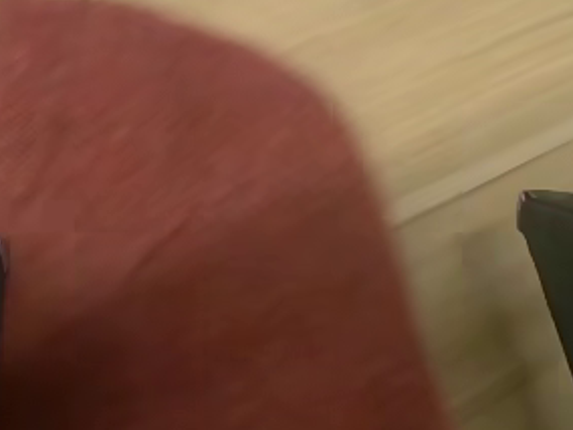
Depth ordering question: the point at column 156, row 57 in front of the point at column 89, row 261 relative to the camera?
No.
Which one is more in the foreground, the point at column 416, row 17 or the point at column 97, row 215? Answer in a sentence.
Of the point at column 416, row 17 and the point at column 97, row 215, nearest the camera position is the point at column 97, row 215.
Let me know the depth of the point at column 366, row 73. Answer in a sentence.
As far as I can tell, the point at column 366, row 73 is 14.6 cm from the camera.
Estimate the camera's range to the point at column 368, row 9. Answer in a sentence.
The distance between the lens and the point at column 368, row 9 is 15.5 cm.
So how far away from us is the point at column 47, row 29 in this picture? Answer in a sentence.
Along the camera's viewing axis, the point at column 47, row 29 is 14.1 cm out.
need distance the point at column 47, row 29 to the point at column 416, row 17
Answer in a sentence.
The estimated distance from the point at column 416, row 17 to the point at column 47, row 29 is 7.0 cm.
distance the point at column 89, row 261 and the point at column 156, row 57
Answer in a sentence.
The direct distance between the point at column 89, row 261 and the point at column 156, row 57 works out to 4.3 cm.
